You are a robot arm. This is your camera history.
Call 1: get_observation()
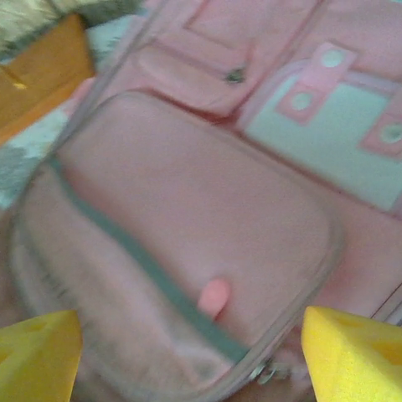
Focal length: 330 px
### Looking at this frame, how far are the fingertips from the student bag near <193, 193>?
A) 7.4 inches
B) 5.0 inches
B) 5.0 inches

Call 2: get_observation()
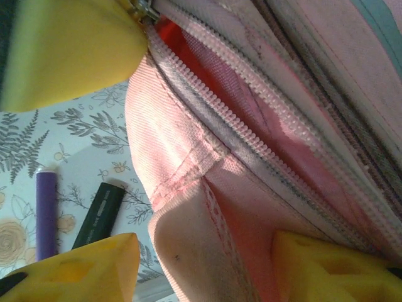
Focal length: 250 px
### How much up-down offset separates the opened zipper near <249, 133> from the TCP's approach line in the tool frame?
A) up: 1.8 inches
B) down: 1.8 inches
A) up: 1.8 inches

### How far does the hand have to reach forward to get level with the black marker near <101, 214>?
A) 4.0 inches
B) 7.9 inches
A) 4.0 inches

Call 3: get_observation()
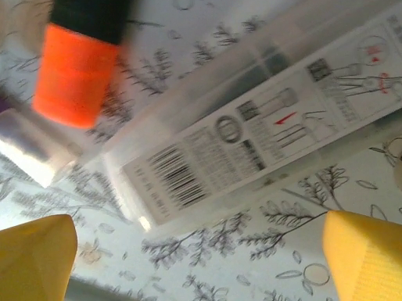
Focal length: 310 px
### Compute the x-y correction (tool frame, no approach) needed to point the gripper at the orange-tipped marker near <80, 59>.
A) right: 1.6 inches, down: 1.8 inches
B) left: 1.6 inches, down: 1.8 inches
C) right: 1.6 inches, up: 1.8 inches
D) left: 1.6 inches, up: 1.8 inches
D) left: 1.6 inches, up: 1.8 inches

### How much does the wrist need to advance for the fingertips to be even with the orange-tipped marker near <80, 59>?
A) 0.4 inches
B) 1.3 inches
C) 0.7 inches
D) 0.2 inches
B) 1.3 inches

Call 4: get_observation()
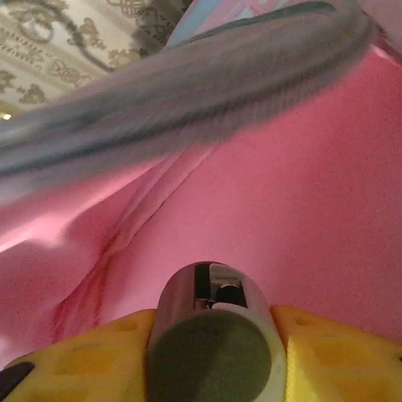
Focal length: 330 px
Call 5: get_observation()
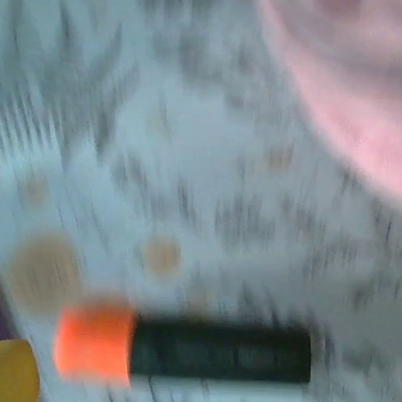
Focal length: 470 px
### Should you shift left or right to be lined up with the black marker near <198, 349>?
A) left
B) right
A) left

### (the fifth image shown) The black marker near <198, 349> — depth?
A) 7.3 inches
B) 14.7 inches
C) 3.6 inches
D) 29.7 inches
A) 7.3 inches

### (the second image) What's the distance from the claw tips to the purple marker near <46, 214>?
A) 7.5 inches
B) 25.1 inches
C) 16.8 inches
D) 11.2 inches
A) 7.5 inches

